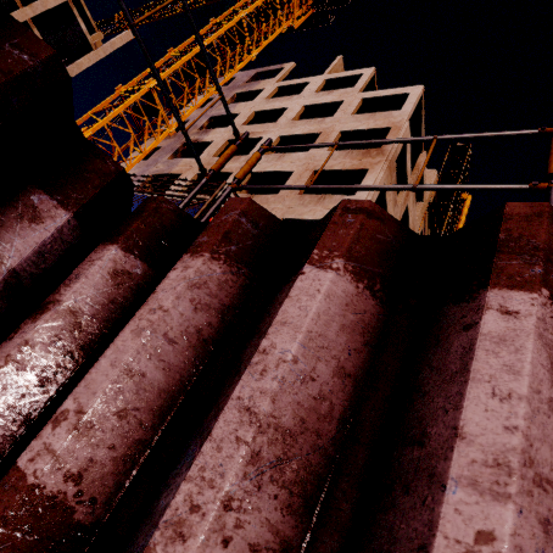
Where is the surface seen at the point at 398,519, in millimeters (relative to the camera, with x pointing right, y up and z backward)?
(235, -470, -737)

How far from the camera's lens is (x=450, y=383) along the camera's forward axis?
0.88 metres

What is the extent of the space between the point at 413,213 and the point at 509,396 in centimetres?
2734

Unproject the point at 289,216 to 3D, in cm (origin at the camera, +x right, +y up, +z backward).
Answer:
(54, 276, -1851)

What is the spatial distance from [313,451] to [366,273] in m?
0.57

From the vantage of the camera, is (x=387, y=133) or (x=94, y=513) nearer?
(x=94, y=513)

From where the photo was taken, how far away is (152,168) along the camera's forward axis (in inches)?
1072

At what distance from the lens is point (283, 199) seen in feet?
64.7

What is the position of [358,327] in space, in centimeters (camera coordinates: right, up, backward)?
(23, -15, -113)

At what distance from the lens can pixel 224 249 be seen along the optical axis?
147cm

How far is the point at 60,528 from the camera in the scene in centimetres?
90

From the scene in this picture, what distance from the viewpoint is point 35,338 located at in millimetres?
1373

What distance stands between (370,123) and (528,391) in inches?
950

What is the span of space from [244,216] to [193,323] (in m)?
0.52

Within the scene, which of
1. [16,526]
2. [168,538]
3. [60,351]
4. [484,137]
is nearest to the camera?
[168,538]

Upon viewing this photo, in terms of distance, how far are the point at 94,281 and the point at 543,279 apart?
1502 mm

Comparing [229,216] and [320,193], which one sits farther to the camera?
[320,193]

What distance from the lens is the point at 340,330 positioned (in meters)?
1.10

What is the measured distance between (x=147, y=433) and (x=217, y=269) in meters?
0.61

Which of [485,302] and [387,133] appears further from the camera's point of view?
[387,133]

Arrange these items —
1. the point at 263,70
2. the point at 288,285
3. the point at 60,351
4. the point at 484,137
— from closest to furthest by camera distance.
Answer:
the point at 288,285 < the point at 60,351 < the point at 484,137 < the point at 263,70

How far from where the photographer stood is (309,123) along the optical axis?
25.1 meters

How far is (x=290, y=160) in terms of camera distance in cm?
2242
